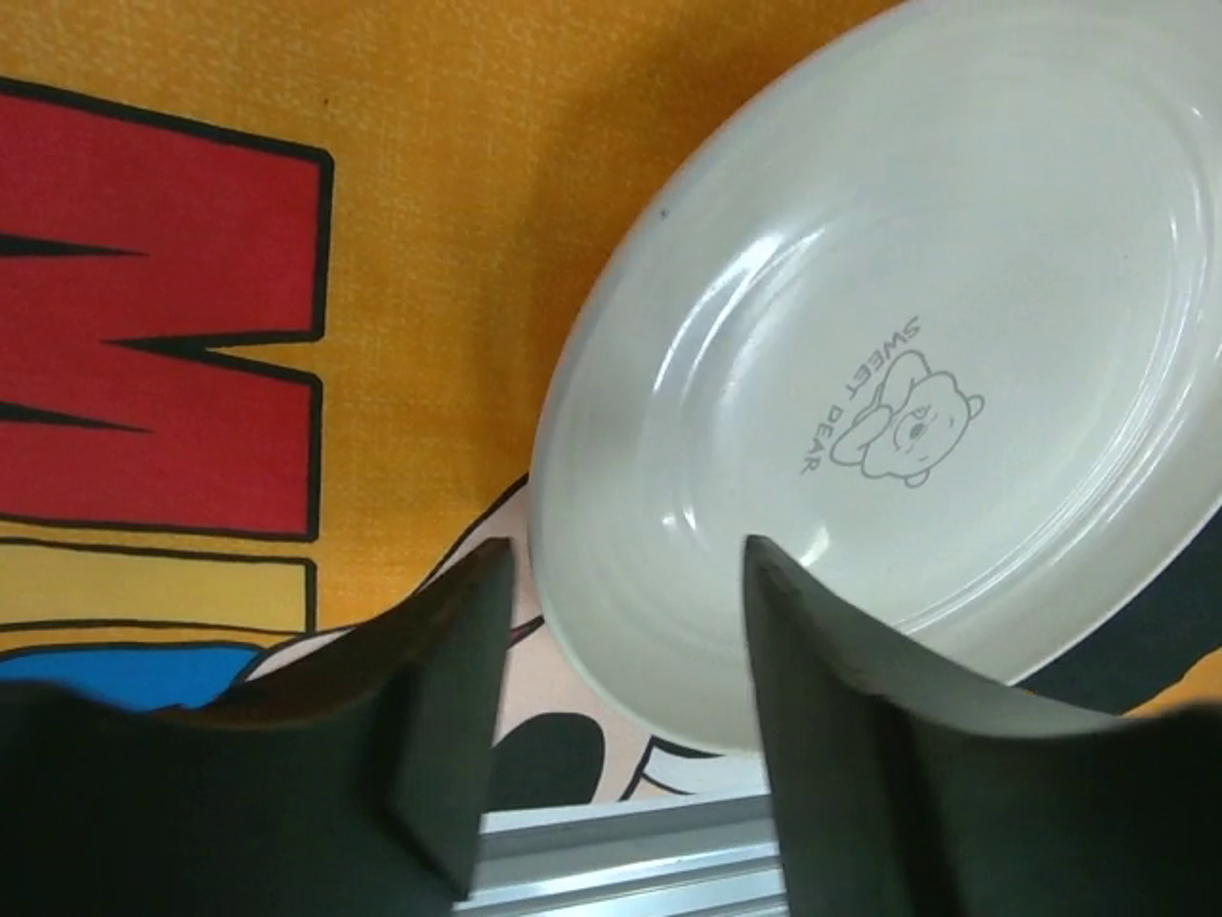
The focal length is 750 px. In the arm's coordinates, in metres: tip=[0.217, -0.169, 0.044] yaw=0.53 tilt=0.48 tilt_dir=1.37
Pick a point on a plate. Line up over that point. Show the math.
Plate: pixel (902, 339)
Going straight down, the gripper lands at: (598, 506)
Gap right in the image ≈ 0.077 m
Gap up in the image ≈ 0.028 m
Image right, in the arm's axes = (cos(yaw), sin(yaw)) = (cos(0.53), sin(0.53)) = (0.863, 0.506)
Image up, in the arm's axes = (-sin(yaw), cos(yaw)) = (-0.506, 0.863)
Move = gap right × image right + gap up × image up = 0.077 × (0.863, 0.506) + 0.028 × (-0.506, 0.863) = (0.052, 0.063) m
Goal = tip + move = (0.217, -0.169) + (0.052, 0.063) = (0.269, -0.106) m
Length of the move = √(0.052² + 0.063²) = 0.082 m
Lined up already (within 0.02 m)? 0.082 ≥ 0.02, so no
